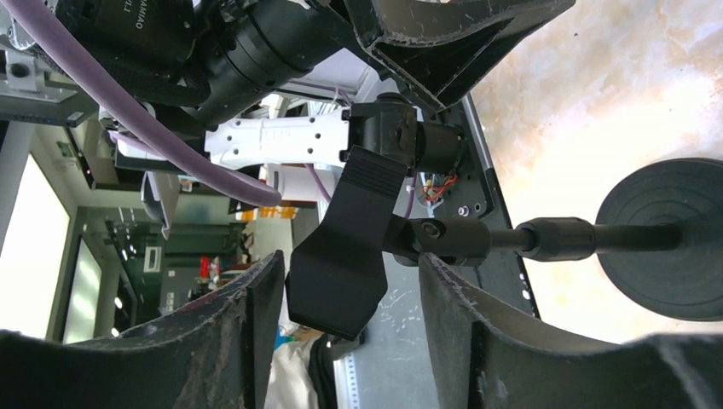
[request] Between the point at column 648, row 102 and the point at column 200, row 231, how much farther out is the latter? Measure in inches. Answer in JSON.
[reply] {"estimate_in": 180.2}
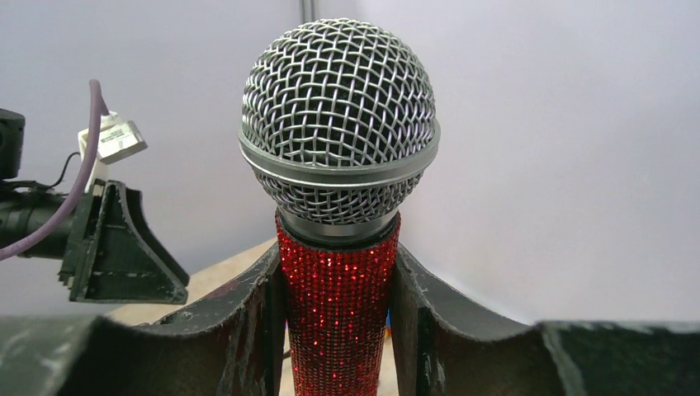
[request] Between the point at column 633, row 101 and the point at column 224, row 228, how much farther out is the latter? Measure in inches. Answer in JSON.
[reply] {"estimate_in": 15.4}
